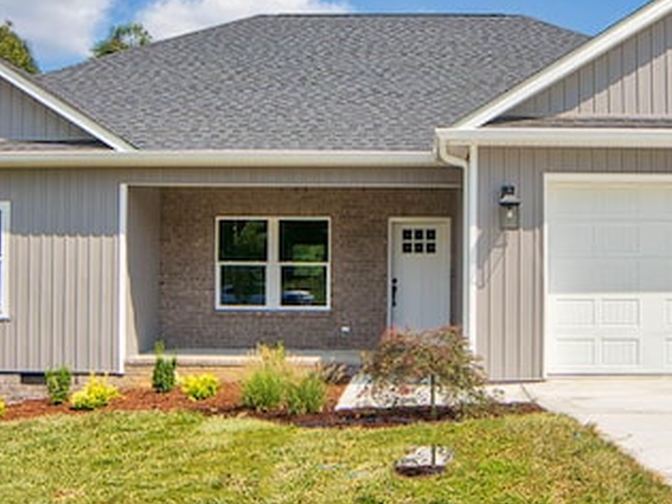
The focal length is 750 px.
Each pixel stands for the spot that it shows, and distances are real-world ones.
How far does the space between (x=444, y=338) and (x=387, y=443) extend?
1416mm

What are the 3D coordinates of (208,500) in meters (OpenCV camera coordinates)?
(-0.82, 1.62, 4.98)

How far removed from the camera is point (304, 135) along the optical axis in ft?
38.1

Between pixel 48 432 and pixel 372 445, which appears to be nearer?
pixel 372 445

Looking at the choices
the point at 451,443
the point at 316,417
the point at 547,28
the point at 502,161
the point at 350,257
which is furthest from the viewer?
the point at 547,28

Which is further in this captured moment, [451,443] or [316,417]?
[316,417]

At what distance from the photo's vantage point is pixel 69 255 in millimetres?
11455

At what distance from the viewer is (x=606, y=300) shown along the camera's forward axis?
951 cm

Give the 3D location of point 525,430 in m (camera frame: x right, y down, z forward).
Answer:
(1.64, 1.54, 6.29)

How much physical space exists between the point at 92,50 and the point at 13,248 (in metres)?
25.1

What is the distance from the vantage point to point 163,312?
13157mm

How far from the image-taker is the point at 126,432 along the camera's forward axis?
7.80 metres

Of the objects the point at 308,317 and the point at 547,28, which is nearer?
the point at 308,317

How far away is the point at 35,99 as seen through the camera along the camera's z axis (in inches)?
456

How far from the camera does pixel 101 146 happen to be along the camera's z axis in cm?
1138

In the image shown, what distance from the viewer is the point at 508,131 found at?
919 centimetres

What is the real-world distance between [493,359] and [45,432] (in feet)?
17.0

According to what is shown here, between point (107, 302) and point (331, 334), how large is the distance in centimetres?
363

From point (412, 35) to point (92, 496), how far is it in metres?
12.1

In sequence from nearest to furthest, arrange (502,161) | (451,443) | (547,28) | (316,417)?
1. (451,443)
2. (316,417)
3. (502,161)
4. (547,28)

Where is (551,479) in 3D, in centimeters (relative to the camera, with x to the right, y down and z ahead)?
(145, 153, 489)

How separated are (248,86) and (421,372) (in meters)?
8.08

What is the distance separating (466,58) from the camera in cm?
1413
